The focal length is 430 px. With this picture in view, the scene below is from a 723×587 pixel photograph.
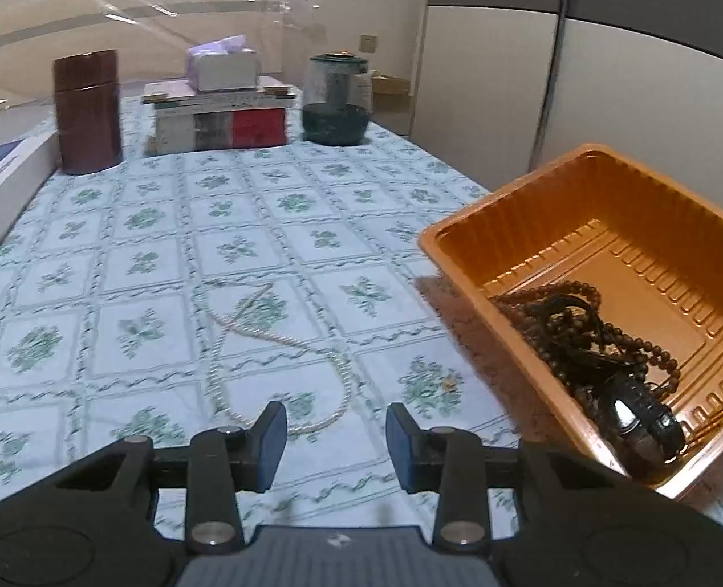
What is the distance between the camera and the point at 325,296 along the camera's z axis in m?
0.33

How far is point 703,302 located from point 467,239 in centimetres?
21.1

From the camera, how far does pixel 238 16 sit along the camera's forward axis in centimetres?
150.1

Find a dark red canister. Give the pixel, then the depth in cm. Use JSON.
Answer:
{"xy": [87, 111], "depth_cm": 50.7}

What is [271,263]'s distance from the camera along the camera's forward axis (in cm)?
36.7

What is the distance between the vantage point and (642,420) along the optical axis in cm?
17.8

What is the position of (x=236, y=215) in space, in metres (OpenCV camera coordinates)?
(-0.136, -0.086, 0.446)

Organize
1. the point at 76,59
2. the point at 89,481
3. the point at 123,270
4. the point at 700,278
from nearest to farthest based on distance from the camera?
1. the point at 89,481
2. the point at 700,278
3. the point at 123,270
4. the point at 76,59

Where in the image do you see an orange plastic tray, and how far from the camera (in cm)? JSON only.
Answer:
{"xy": [652, 214], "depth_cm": 29.6}

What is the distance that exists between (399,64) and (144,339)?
84.70 inches

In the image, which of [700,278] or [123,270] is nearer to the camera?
[700,278]

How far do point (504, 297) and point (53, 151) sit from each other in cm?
69.8

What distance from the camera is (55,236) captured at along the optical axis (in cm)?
37.7

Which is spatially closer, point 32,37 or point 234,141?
point 234,141

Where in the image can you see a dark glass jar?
(337, 97)

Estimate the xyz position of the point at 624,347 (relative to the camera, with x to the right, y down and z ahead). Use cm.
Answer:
(18.4, 3.6, 25.6)

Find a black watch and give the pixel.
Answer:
[640,423]

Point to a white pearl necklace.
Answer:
(281, 341)

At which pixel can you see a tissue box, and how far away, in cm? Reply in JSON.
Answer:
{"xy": [226, 72], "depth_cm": 57.6}

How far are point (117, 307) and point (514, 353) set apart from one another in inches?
11.23

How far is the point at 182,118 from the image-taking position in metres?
0.60

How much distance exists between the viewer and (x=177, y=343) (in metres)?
0.27

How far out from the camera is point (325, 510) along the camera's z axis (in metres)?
0.18
